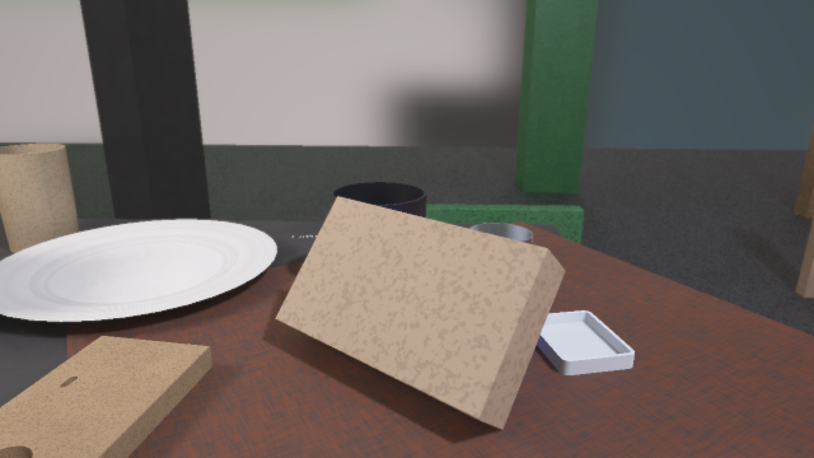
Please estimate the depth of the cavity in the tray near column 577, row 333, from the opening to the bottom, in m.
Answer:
0.008 m
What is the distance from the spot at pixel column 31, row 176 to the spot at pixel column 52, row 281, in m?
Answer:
0.129 m
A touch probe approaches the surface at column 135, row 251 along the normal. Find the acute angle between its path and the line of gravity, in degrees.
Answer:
2 degrees
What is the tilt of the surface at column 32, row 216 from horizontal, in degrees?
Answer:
89 degrees
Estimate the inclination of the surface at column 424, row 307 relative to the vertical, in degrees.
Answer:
39 degrees
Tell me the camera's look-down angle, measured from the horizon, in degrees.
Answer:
18 degrees
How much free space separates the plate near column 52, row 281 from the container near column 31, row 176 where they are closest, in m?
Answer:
0.011 m
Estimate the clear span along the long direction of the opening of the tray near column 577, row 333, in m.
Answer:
0.060 m
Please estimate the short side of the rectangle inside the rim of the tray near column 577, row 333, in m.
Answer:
0.047 m
